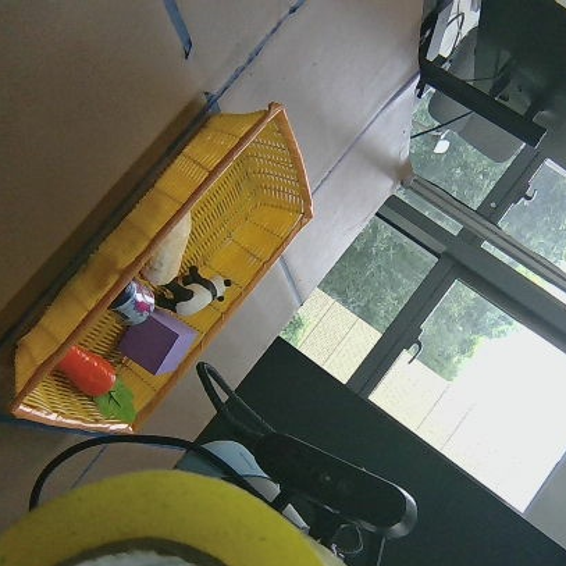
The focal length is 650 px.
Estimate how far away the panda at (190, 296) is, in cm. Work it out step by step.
Actual size ≈ 5.8 cm
Opposite edges: (182, 316), (200, 275)
Apparent size = √((200 − 182)² + (316 − 275)²) = 45 px
Depth = focal length × actual size ÷ apparent size = 650 × 5.8 ÷ 45 = 83.8 cm
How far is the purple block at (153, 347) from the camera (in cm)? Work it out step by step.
Actual size ≈ 7.0 cm
Opposite edges: (142, 365), (173, 317)
Apparent size = √((173 − 142)² + (365 − 317)²) = 57 px
Depth = focal length × actual size ÷ apparent size = 650 × 7.0 ÷ 57 = 79.8 cm
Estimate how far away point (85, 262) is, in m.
0.655
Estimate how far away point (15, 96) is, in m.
0.462
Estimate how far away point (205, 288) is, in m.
0.829
